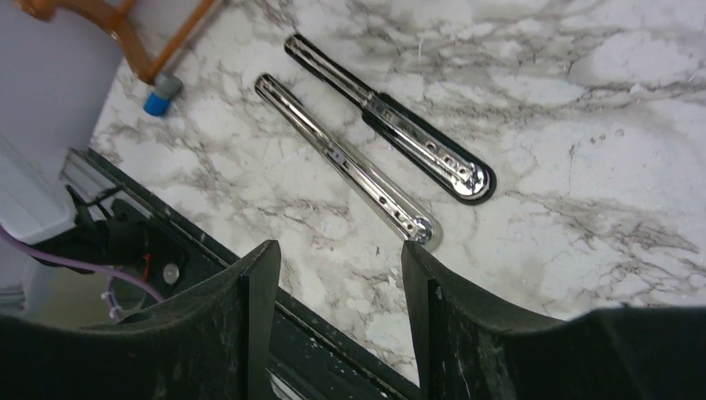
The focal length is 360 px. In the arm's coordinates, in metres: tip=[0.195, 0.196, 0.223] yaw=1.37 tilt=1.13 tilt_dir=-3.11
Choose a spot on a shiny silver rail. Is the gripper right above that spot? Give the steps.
Shiny silver rail: pixel (403, 214)
Spot straight below the gripper: (452, 261)
Error right in the picture ≈ -0.040 m
Error up in the picture ≈ 0.045 m
Picture right, in the arm's axes = (cos(yaw), sin(yaw)) = (cos(1.37), sin(1.37)) = (0.199, 0.980)
Picture up, in the arm's axes = (-sin(yaw), cos(yaw)) = (-0.980, 0.199)
Move = error right * picture right + error up * picture up = -0.040 * (0.199, 0.980) + 0.045 * (-0.980, 0.199) = (-0.052, -0.030) m
Goal = tip + move = (0.195, 0.196) + (-0.052, -0.030) = (0.143, 0.166) m
Distance to move = sqrt((-0.052)^2 + (-0.030)^2) = 0.060 m
Lined up (within 0.02 m)? 0.060 >= 0.02, so no
